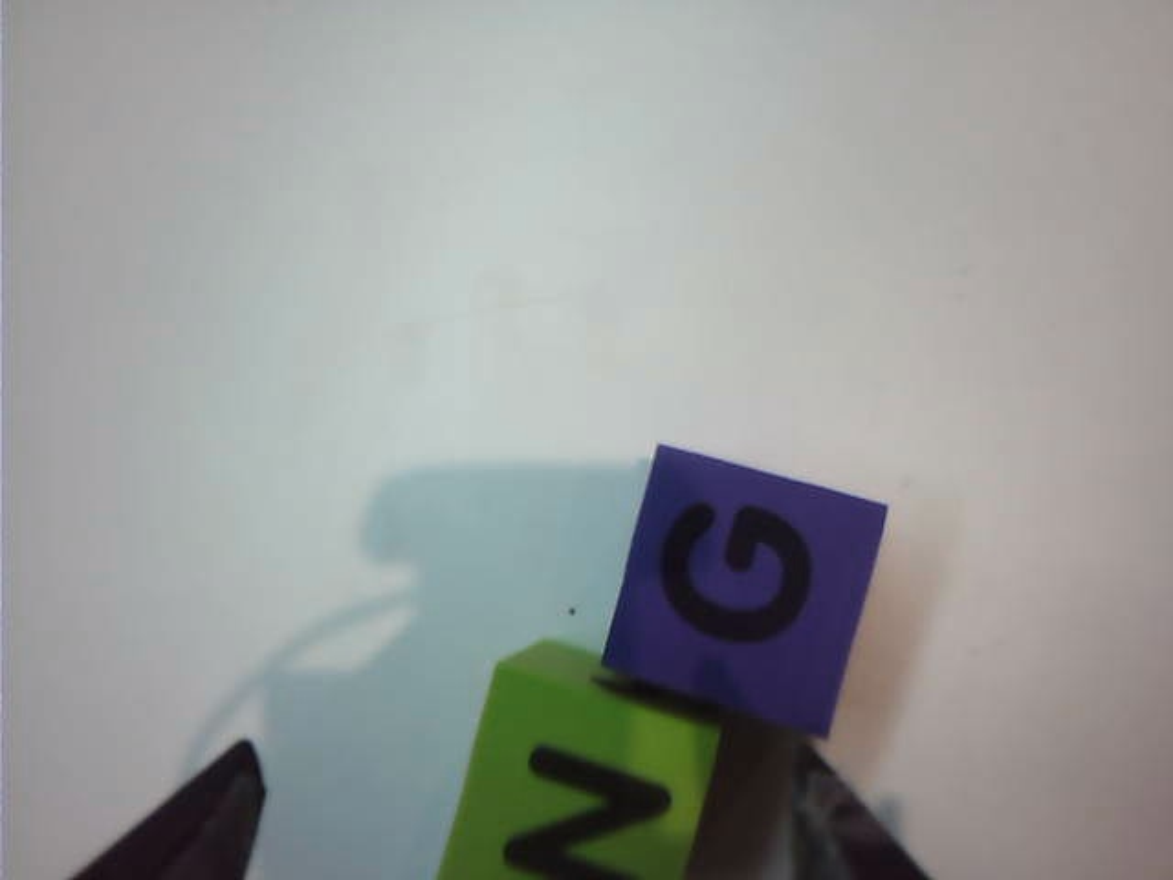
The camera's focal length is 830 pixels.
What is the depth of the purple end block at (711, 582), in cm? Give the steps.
Actual size ≈ 4.8 cm
Endpoints: (629, 560), (857, 621)
Size in the image = √((857 − 629)² + (621 − 560)²) = 236 px
Distance = focal length × actual size ÷ size in the image = 830 × 4.8 ÷ 236 = 16.9 cm
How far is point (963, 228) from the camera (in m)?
0.224
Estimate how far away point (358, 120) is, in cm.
25.3
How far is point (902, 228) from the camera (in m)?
0.226
